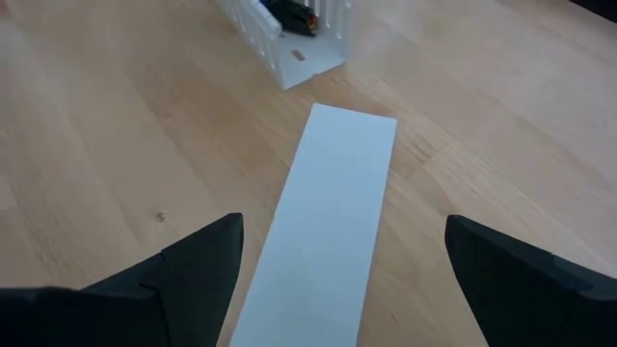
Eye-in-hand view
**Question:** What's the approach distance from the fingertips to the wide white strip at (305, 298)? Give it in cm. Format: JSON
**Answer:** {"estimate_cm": 2.1}

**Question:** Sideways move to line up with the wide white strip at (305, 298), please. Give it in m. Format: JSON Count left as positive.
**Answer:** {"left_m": 0.013}

